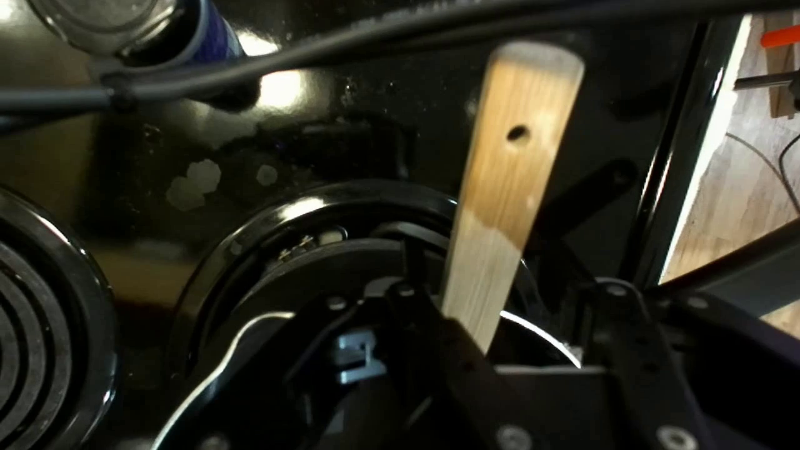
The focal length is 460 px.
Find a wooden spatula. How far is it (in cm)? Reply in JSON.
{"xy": [534, 74], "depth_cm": 10.6}
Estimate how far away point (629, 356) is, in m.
0.09
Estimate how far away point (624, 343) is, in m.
0.10
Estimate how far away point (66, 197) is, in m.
0.24
